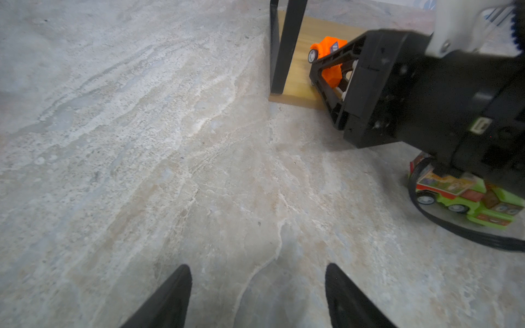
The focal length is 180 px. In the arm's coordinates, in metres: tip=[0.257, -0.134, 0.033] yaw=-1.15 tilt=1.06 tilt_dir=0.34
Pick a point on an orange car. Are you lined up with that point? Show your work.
Orange car: pixel (330, 43)
Where the gripper would land, going straight down: (251, 279)
Error right in the picture ≈ 0.071 m
Error up in the picture ≈ 0.188 m
Picture right, in the arm's axes = (cos(yaw), sin(yaw)) = (cos(-1.15), sin(-1.15)) = (0.408, -0.913)
Picture up, in the arm's axes = (-sin(yaw), cos(yaw)) = (0.913, 0.408)
Move = error right × picture right + error up × picture up = 0.071 × (0.408, -0.913) + 0.188 × (0.913, 0.408) = (0.201, 0.012) m
Goal = tip + move = (0.257, -0.134) + (0.201, 0.012) = (0.458, -0.122) m
Distance to move = √(0.201² + 0.012²) = 0.201 m
Lined up (within 0.02 m)? 0.201 ≥ 0.02, so no
